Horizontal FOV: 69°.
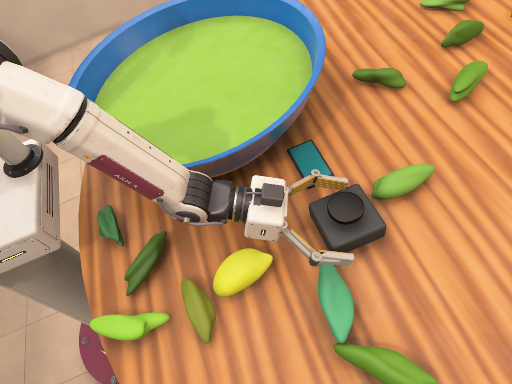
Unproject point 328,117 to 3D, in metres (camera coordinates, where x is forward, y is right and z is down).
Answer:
(0.895, 0.174, -0.179)

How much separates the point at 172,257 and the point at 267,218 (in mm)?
275

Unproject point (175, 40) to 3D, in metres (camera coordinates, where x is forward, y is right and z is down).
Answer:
(1.038, -0.224, -0.422)

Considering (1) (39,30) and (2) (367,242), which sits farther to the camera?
(1) (39,30)

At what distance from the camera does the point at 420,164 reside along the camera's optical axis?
731mm

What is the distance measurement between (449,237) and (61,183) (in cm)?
197.4

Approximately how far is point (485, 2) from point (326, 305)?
941 mm

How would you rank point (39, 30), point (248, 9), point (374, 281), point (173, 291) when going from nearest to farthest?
point (374, 281) → point (173, 291) → point (248, 9) → point (39, 30)

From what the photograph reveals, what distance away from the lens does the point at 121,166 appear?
1.706 ft

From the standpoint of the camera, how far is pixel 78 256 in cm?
106.2

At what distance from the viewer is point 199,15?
1.058 m

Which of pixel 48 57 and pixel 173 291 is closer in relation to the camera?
pixel 173 291

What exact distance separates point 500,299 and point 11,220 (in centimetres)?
89.1

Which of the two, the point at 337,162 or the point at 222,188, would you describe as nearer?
the point at 222,188

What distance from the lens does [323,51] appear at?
78.1 cm

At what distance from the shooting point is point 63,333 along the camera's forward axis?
1.547 m

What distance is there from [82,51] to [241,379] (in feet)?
9.346

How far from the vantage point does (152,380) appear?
0.647m

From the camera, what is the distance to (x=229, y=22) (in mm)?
1030

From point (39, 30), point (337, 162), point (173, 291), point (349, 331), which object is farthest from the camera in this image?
point (39, 30)

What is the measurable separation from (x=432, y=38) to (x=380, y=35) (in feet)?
0.433

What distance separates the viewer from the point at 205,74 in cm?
92.4

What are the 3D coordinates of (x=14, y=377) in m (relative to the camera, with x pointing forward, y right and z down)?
(1.487, -0.963, 0.739)
